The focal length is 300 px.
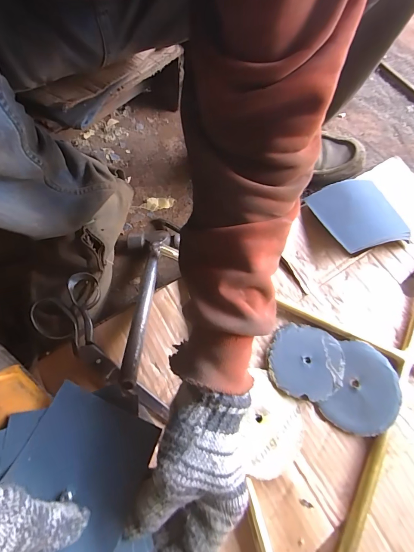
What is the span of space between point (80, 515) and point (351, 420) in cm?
29.8

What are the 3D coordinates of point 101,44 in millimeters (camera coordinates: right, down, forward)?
(-129, -285, 343)

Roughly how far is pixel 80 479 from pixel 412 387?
396mm

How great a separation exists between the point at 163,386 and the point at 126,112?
1.789 feet

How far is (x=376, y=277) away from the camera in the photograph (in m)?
0.459

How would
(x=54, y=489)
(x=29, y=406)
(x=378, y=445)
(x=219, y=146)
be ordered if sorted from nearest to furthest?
(x=219, y=146) < (x=54, y=489) < (x=29, y=406) < (x=378, y=445)

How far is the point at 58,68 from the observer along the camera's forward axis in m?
0.335

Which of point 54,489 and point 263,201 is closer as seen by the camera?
point 263,201

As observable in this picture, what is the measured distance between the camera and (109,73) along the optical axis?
0.422m

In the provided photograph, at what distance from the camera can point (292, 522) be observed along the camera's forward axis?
35.3cm

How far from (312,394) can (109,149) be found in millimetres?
548

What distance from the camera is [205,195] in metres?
0.250

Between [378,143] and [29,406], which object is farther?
[378,143]

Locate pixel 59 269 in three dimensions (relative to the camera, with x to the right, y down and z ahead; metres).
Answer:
(-0.201, -0.013, 0.424)

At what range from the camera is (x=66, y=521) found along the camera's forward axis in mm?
259

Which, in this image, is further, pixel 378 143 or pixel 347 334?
pixel 378 143

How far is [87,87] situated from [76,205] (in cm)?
19.1

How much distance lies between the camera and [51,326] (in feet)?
1.312

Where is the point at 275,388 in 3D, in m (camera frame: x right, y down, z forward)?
(0.087, 0.138, 0.396)

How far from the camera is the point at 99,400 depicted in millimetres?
325

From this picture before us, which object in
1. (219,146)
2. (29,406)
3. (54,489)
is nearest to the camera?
(219,146)

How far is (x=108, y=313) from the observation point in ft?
1.535

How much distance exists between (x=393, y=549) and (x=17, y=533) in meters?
0.366
